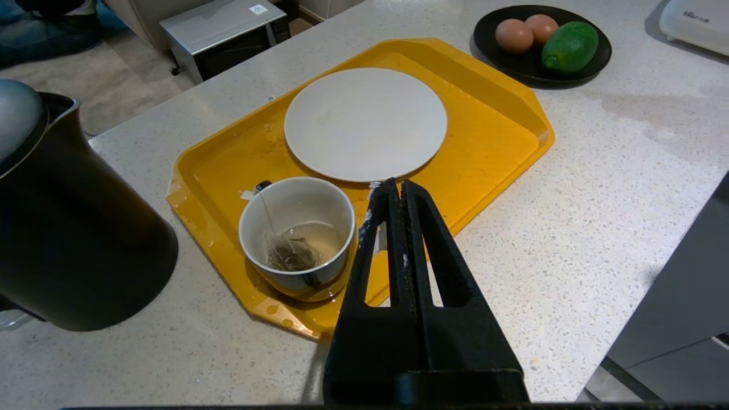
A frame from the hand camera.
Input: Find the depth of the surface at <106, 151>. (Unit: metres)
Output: Its depth is about 0.476 m.
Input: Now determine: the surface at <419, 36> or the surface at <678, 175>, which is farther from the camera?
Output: The more distant is the surface at <419, 36>.
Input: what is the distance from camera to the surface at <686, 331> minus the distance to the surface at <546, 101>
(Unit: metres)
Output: I'd say 0.267 m.
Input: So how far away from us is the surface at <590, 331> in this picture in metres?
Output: It's 0.341 m away.
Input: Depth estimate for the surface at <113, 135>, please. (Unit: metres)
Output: That's 0.491 m.
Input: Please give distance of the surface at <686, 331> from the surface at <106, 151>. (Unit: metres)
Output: They're about 1.113 m apart.
